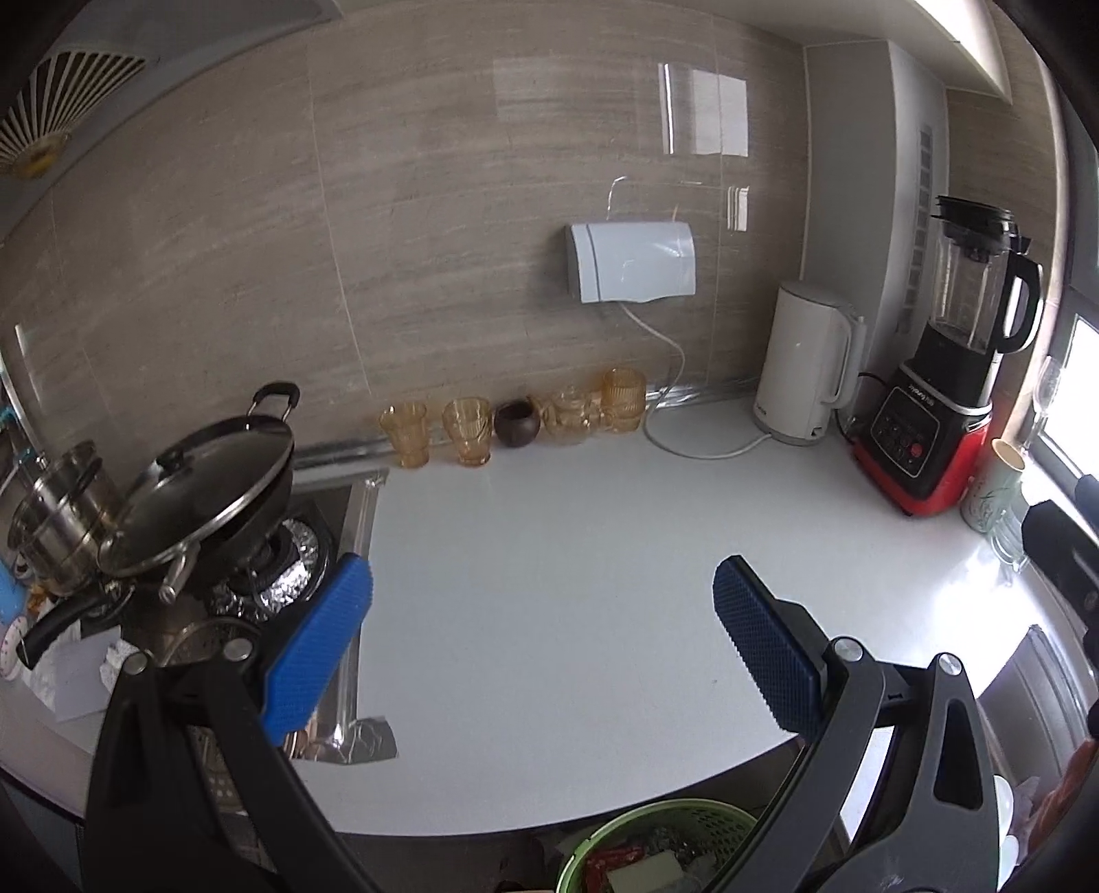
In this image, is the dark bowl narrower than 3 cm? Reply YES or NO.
NO
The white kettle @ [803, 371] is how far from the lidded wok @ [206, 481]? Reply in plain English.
Straight-line distance, the lidded wok to the white kettle: 83.1 cm.
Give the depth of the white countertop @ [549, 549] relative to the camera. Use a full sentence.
The white countertop sits 50.5 cm from the camera.
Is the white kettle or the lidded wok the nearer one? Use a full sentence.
From the camera's viewpoint, the closer of the white kettle and the lidded wok is the lidded wok.
